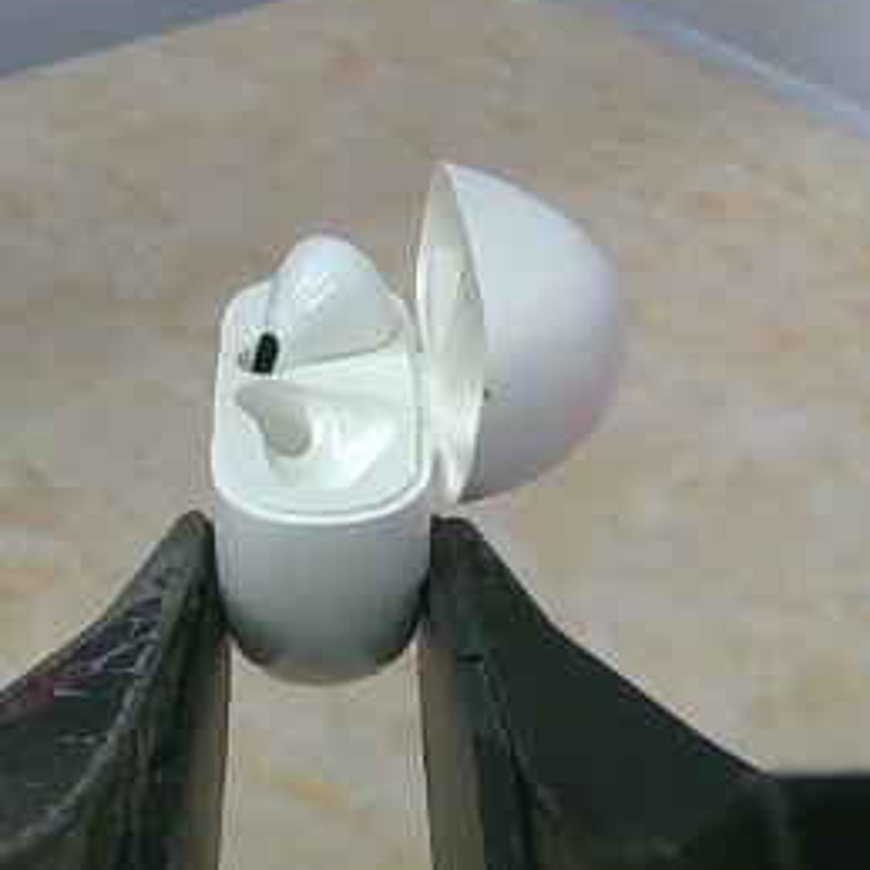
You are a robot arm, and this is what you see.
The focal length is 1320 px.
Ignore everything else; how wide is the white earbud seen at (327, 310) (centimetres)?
1.3
